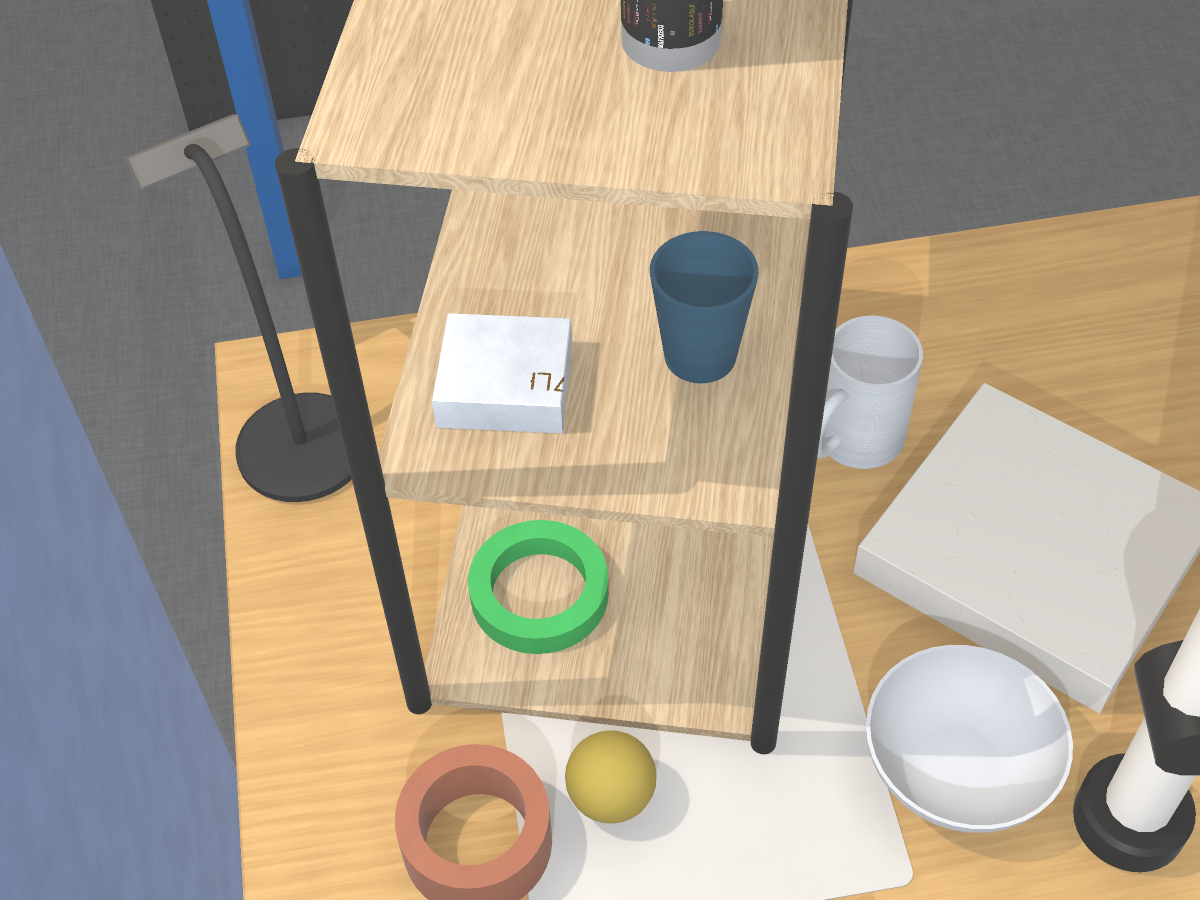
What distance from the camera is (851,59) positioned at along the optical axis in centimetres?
315.2

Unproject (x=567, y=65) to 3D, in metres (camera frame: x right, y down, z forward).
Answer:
(-0.017, -0.201, 0.844)

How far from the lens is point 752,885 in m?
1.158

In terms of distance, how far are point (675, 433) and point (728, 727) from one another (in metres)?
0.288

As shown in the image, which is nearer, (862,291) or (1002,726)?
(1002,726)

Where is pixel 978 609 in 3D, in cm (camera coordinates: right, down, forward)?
(29.2, 12.3, 124.6)

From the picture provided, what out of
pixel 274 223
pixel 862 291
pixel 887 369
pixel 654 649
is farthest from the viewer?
pixel 274 223

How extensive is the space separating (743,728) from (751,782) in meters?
0.041

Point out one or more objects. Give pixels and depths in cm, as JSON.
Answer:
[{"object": "bowl", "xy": [968, 738], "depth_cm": 122.0}, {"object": "ball", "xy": [610, 776], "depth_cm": 114.2}]

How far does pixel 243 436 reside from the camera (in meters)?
1.394

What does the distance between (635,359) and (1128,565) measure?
0.458 metres

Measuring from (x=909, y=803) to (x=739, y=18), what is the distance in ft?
1.884

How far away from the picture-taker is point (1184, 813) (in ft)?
3.767

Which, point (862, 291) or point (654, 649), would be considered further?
point (862, 291)

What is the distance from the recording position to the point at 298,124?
3072 mm

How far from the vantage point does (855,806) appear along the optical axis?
1.193m

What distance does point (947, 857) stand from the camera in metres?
1.169

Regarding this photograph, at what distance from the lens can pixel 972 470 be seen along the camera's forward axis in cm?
132.7
